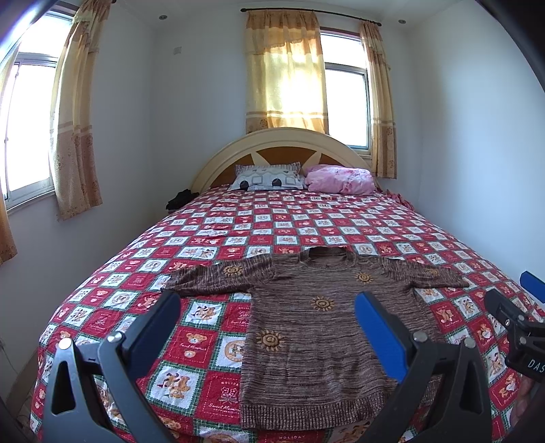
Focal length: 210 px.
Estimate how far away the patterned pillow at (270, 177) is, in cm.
182.0
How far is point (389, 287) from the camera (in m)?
0.46
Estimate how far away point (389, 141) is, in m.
1.71
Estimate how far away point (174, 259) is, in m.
0.67
